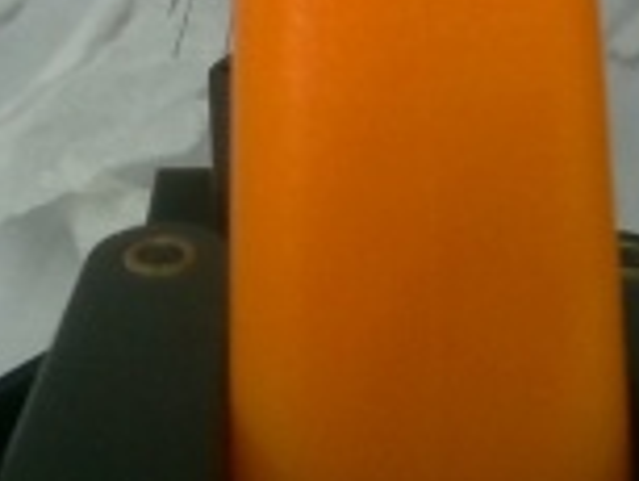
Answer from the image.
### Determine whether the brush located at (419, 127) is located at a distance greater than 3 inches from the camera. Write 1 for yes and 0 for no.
0

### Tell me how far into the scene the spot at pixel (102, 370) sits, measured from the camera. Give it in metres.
0.065 metres

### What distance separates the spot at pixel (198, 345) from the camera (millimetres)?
68 millimetres

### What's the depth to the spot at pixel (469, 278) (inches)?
2.2 inches

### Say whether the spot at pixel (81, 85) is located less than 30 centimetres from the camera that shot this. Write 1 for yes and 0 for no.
1

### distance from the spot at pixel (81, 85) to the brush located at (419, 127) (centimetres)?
13.0 centimetres

